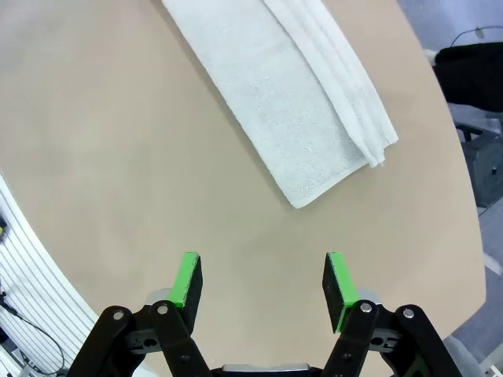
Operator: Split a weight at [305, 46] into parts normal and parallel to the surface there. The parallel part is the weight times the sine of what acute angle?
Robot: 2 deg
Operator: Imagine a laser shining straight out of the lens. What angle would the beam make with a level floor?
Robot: 77 deg
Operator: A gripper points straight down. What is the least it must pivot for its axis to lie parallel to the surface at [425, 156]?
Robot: 90 deg
